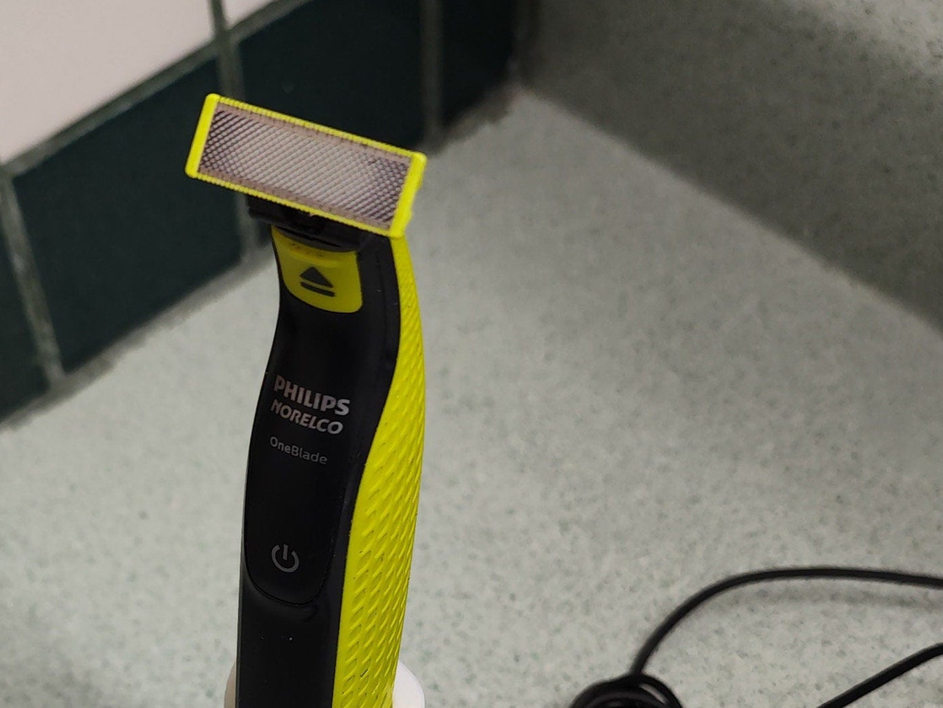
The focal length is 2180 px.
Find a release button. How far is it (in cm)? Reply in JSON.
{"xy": [319, 274], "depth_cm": 35.0}
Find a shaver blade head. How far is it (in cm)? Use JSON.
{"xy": [305, 167], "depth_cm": 33.8}
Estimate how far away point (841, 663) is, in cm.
55.4
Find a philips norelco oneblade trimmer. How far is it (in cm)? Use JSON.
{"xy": [321, 472], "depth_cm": 36.7}
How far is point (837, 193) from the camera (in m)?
0.63
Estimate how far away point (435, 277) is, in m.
0.66
